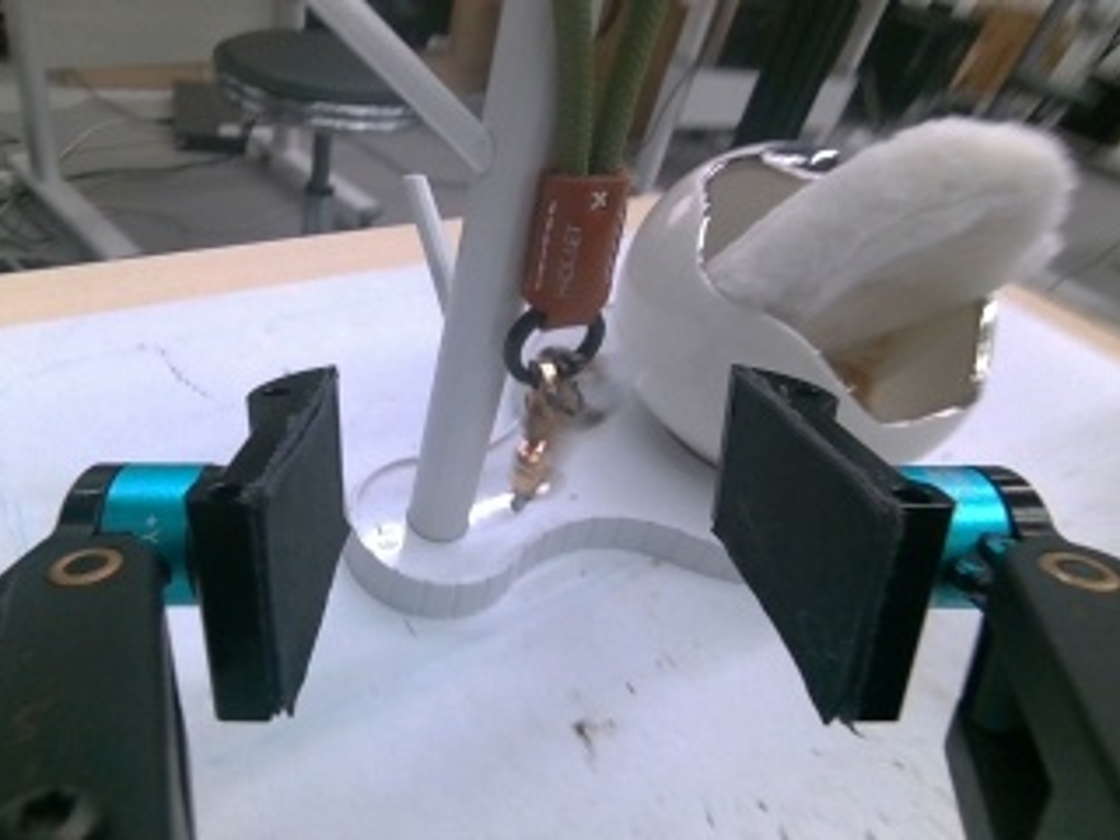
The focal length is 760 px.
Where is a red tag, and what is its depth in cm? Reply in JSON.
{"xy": [582, 201], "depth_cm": 16.5}
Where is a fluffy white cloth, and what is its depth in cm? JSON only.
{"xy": [932, 218], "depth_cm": 21.3}
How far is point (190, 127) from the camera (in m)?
1.949
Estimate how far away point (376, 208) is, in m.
1.769
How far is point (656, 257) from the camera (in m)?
0.262
